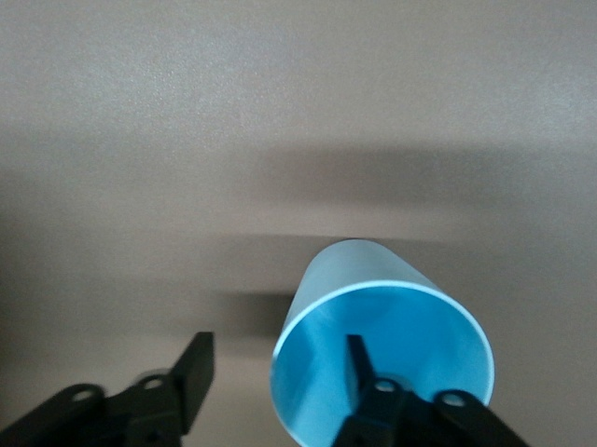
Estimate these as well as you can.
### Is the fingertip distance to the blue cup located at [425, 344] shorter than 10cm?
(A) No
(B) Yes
(B)

